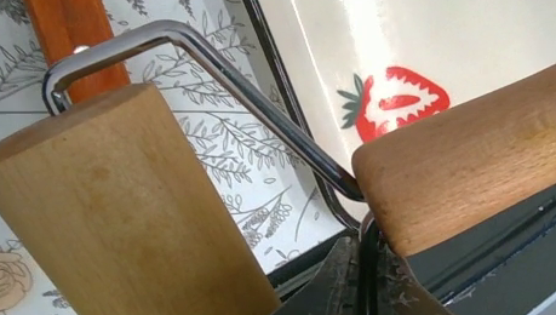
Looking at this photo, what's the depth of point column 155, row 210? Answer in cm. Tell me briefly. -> The depth of point column 155, row 210 is 11.1 cm.
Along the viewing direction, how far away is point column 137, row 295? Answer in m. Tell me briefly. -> Point column 137, row 295 lies at roughly 0.113 m from the camera.
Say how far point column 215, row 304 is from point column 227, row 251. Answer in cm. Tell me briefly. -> Going straight from point column 215, row 304 to point column 227, row 251 covers 1.2 cm.
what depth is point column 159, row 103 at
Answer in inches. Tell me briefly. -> Point column 159, row 103 appears at a camera distance of 4.5 in.
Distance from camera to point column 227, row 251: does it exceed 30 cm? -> No.
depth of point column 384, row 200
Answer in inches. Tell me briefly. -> Measured from the camera, point column 384, row 200 is 4.3 in away.
